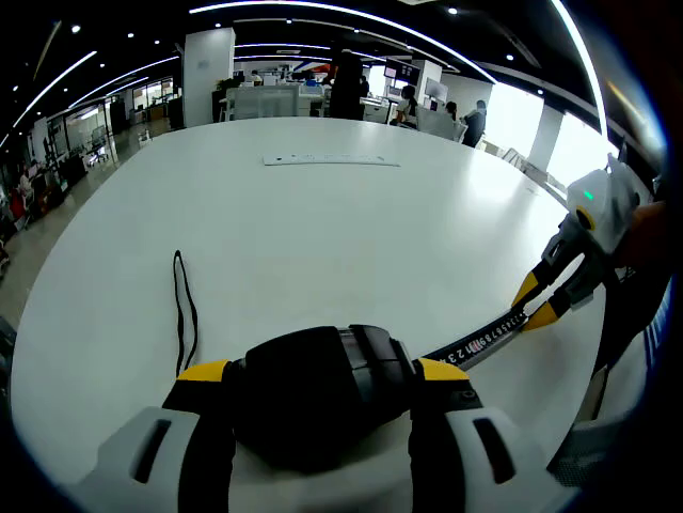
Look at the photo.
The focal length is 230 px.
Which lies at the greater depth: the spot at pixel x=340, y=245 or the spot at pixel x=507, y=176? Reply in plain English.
For the spot at pixel x=340, y=245 versus the spot at pixel x=507, y=176, the deeper object is the spot at pixel x=507, y=176.

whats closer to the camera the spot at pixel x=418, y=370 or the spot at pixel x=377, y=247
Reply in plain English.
The nearer to the camera, of the spot at pixel x=418, y=370 and the spot at pixel x=377, y=247, is the spot at pixel x=418, y=370.

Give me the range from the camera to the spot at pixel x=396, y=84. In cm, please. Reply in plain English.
In this image, the depth of the spot at pixel x=396, y=84 is roughly 273.2 centimetres.

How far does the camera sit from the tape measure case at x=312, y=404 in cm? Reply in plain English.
In camera coordinates, the tape measure case at x=312, y=404 has a depth of 6.6 centimetres.

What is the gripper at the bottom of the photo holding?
It is holding the dark, rounded case of a tape measure.

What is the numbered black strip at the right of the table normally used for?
It is normally used for measuring lengths.

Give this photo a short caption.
Two grippers pulling out a tape measure in an office

